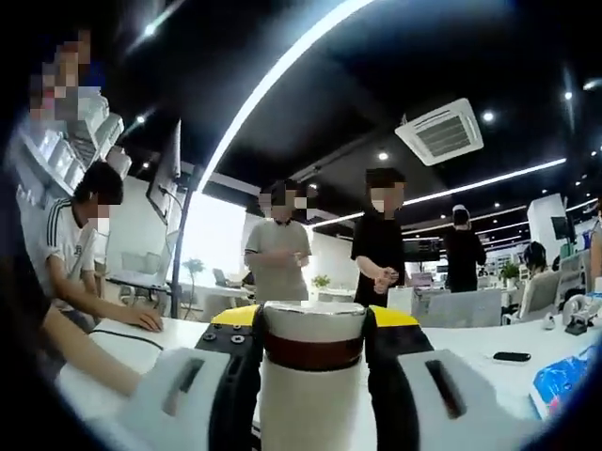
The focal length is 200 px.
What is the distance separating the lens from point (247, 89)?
1881 millimetres

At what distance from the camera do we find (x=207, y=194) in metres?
4.082

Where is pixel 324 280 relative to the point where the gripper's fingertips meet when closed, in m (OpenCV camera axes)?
(0.268, 1.261, 3.997)

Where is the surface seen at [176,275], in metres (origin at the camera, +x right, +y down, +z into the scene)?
(-0.592, 0.248, 0.695)

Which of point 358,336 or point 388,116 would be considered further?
point 388,116

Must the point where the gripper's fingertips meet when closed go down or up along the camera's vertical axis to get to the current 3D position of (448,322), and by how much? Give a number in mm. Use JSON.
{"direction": "down", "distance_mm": 506}

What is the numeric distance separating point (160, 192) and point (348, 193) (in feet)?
12.719

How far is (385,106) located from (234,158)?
2.611 meters

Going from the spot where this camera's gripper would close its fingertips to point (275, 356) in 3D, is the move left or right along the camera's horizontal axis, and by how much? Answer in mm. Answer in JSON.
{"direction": "left", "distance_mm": 31}

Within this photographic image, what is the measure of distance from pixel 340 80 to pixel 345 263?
5220mm

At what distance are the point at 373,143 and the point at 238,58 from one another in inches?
84.83

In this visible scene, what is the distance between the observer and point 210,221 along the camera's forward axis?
3998 mm

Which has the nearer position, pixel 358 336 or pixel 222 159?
pixel 358 336

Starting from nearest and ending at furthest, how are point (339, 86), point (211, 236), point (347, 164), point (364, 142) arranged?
point (339, 86), point (364, 142), point (347, 164), point (211, 236)

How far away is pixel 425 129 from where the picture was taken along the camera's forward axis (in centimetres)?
184.4

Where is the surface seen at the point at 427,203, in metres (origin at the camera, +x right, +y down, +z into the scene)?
(2.722, -0.371, 4.122)

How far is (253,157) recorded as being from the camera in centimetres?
325.0

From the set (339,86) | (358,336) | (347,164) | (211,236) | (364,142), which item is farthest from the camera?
(211,236)

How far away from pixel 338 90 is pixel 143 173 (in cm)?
383.9

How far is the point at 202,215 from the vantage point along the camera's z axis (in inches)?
153.82

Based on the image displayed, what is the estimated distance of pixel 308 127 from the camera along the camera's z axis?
8.305 feet

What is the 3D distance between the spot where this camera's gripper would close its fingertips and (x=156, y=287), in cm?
75.0

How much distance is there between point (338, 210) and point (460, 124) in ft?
12.415

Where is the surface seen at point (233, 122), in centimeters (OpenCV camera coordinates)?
(-89.0, -110.1, 195.0)

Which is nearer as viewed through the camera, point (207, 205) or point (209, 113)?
point (209, 113)

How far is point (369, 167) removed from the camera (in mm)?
3257

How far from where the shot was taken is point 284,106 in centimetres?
219.7
